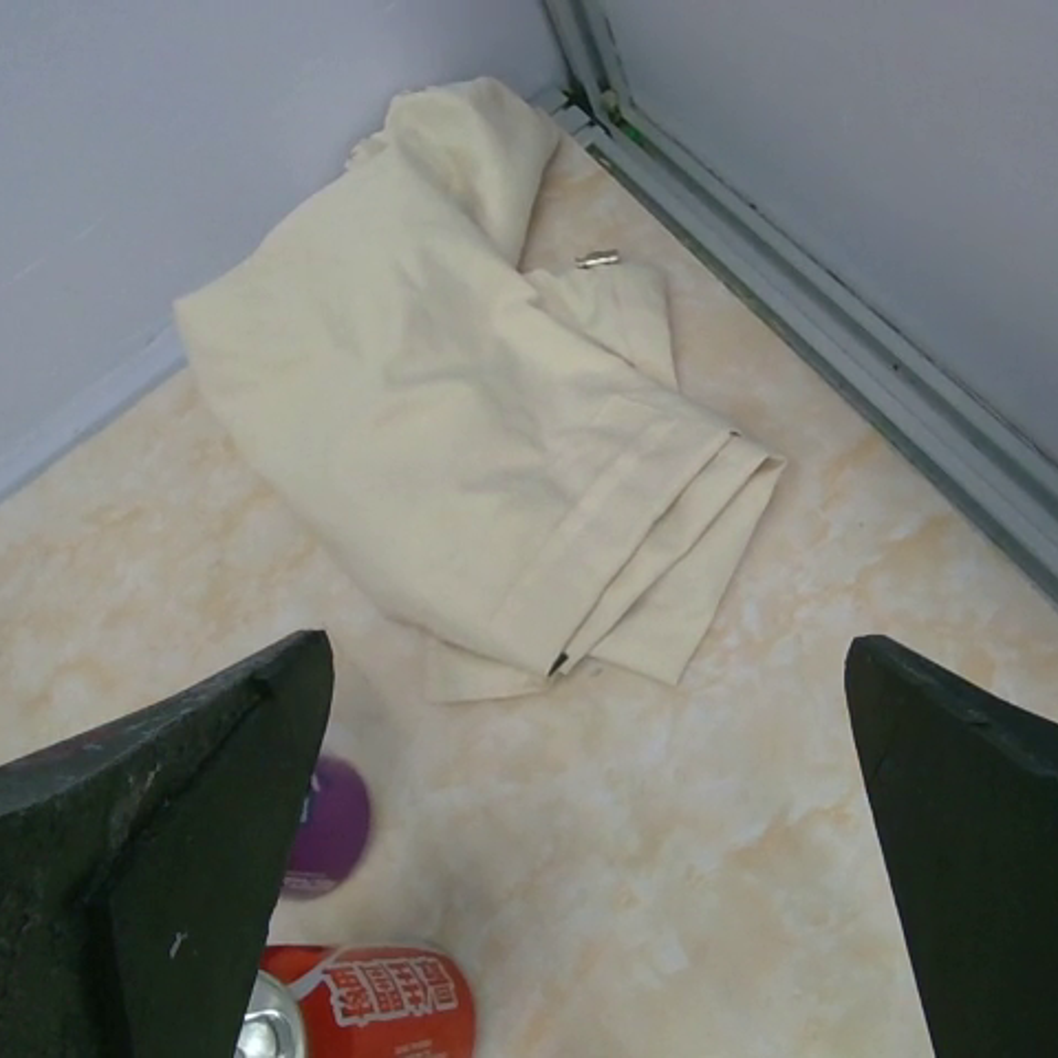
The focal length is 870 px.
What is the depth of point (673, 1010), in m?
0.328
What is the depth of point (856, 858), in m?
0.331
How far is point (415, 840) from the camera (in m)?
0.385
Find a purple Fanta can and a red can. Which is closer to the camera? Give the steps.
Purple Fanta can: pixel (336, 821), depth ≈ 37.3 cm
Red can: pixel (371, 1001), depth ≈ 28.0 cm
Depths: 28.0 < 37.3
Closer to the camera: red can
